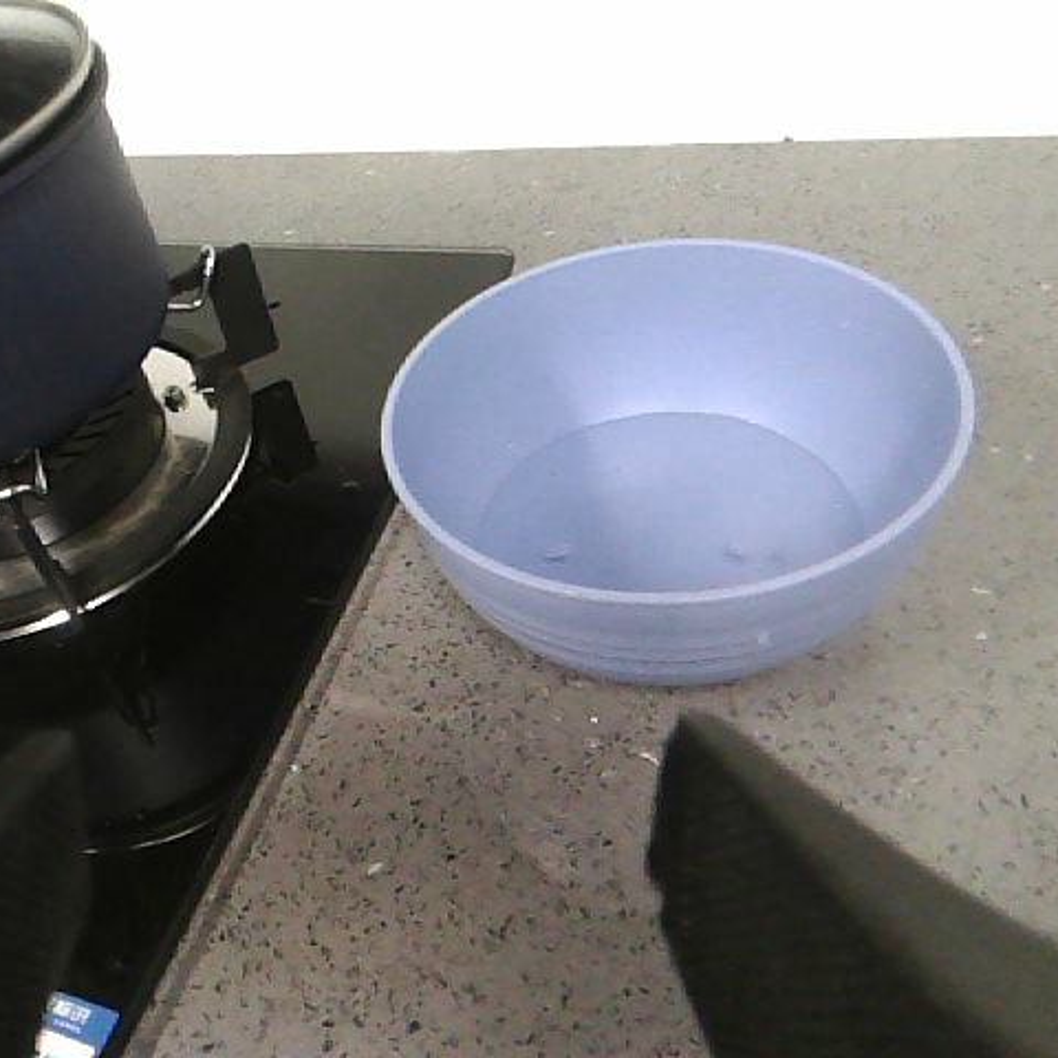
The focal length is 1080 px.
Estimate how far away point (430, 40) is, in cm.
53.4
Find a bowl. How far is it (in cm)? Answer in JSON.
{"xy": [671, 452], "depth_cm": 35.1}
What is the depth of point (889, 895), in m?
0.078
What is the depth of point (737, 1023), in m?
0.099
